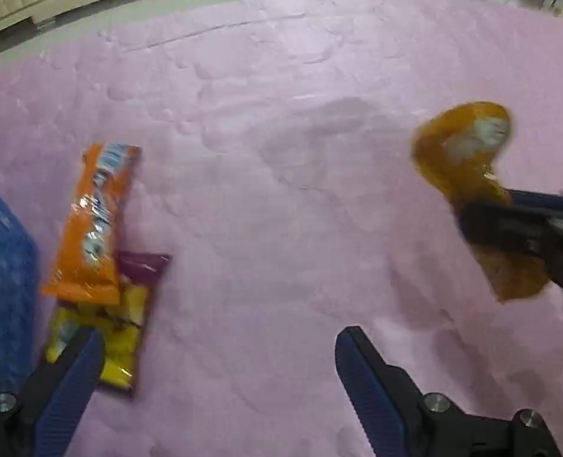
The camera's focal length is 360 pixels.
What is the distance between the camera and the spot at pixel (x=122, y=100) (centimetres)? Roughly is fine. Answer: The spot at pixel (x=122, y=100) sits about 23 centimetres away.
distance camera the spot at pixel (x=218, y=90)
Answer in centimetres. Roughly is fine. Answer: Around 24 centimetres.
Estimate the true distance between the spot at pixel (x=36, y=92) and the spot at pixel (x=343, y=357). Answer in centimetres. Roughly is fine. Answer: Roughly 31 centimetres in a straight line.
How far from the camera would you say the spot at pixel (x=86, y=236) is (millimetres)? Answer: 155 millimetres from the camera.
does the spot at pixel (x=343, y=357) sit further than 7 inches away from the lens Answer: no
